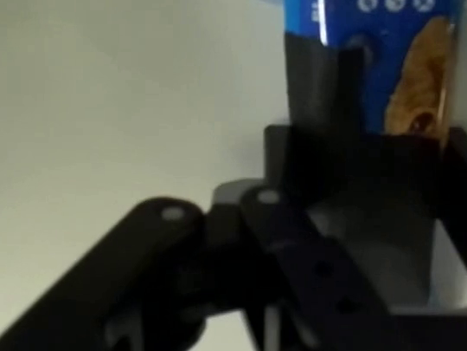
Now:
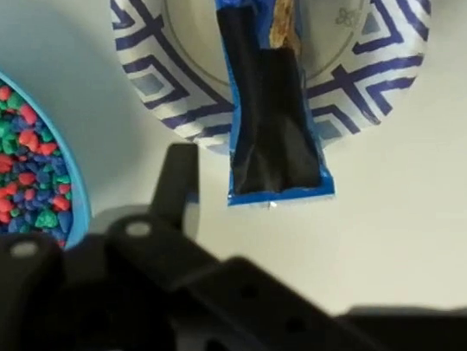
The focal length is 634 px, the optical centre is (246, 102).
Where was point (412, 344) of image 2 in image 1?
on the gripper
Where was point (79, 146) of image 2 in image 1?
out of view
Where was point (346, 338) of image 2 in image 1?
on the gripper
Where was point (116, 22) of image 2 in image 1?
out of view
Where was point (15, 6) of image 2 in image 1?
out of view
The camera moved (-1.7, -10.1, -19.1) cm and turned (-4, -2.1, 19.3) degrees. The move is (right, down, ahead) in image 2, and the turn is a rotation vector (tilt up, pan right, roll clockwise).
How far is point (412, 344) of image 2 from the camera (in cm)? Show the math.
Same point in image 1: it moves with the camera, so can't triangulate
Estimated depth ≈ 8.8 cm
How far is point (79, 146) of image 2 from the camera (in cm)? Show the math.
Same point in image 1: out of view, so can't triangulate
Estimated depth ≈ 33.2 cm
